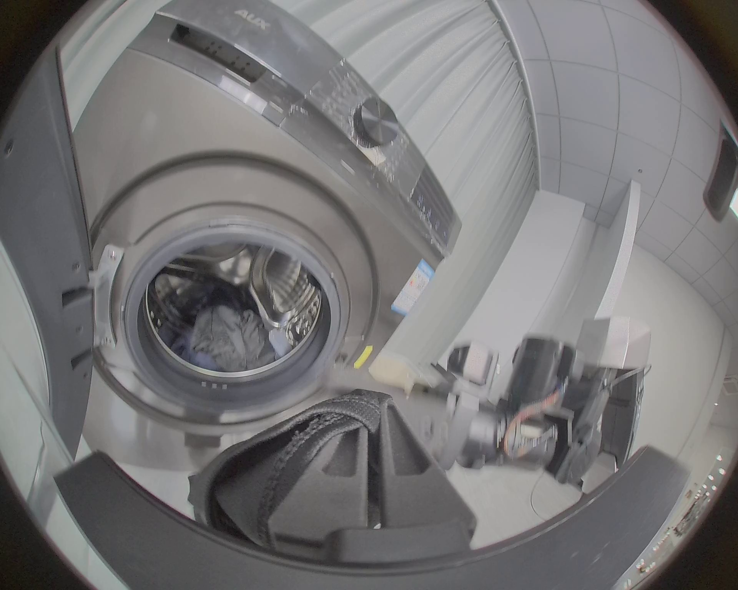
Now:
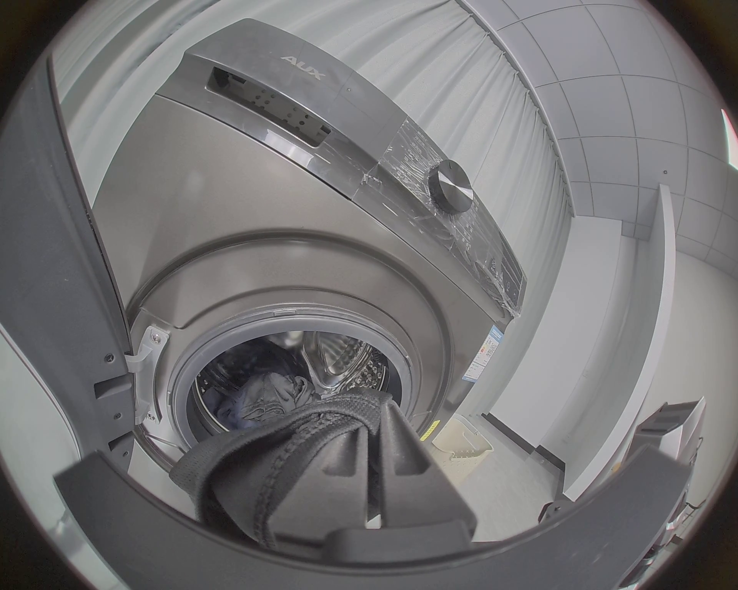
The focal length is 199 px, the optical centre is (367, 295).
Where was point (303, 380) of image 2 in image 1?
[250, 312]
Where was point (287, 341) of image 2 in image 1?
[236, 279]
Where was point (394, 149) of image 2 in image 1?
[322, 85]
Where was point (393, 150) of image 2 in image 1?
[321, 86]
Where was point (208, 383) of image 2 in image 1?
[162, 322]
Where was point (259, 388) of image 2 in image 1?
[207, 319]
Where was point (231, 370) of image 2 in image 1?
[184, 311]
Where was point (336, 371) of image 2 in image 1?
[283, 308]
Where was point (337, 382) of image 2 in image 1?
[285, 319]
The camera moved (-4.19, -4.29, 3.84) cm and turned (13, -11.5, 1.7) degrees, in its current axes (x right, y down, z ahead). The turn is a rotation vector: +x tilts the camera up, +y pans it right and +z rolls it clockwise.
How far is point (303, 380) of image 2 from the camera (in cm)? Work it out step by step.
In image 1: (250, 312)
Lens distortion: too large to triangulate
Estimated depth ~ 42.9 cm
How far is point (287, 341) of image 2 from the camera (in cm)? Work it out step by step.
In image 1: (236, 279)
Lens distortion: too large to triangulate
Estimated depth ~ 47.0 cm
